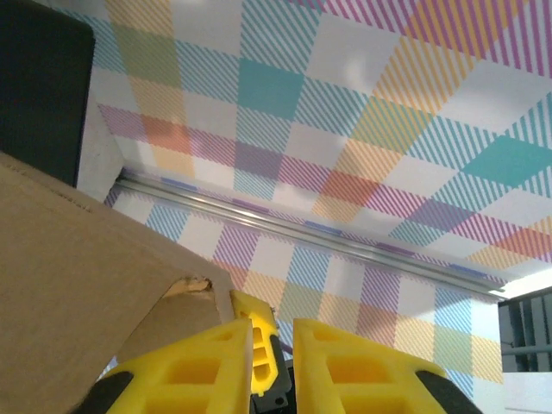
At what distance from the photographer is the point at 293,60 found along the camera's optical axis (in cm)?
42.0

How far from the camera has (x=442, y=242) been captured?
2.309ft

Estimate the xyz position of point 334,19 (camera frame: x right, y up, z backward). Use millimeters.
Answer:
(68, 202, -361)

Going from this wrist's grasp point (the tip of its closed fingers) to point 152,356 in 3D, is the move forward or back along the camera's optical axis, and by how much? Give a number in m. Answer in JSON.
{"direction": "back", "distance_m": 0.024}

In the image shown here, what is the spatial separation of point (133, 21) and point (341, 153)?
1.138ft

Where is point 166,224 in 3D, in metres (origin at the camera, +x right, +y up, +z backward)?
(-0.246, -0.039, -0.798)

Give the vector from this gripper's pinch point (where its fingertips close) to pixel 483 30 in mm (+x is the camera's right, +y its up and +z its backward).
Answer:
(208, 210, -237)

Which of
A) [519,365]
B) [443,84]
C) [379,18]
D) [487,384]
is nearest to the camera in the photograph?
[379,18]

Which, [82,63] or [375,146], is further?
[375,146]

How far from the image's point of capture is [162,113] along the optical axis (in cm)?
57.8

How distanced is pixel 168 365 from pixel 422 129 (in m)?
0.474

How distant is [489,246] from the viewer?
66.7 cm

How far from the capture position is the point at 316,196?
0.680m

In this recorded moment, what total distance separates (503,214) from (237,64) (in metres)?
0.496

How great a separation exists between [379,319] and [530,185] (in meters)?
0.411

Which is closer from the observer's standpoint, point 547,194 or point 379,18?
point 379,18

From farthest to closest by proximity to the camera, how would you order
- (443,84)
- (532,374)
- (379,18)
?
(532,374) → (443,84) → (379,18)

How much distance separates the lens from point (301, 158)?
23.06 inches

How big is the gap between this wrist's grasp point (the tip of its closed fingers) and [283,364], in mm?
137

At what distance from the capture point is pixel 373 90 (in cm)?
42.7

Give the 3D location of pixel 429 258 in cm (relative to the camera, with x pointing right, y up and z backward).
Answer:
(36.5, -11.6, -77.8)

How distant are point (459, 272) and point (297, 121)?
1.858ft

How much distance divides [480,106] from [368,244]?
44.9 centimetres

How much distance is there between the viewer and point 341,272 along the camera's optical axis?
0.796 m

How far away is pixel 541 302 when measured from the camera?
7.835 feet

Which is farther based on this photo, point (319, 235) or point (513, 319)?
point (513, 319)

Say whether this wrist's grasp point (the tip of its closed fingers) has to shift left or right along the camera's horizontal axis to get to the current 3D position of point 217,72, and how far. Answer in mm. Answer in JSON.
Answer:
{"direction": "left", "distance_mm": 75}
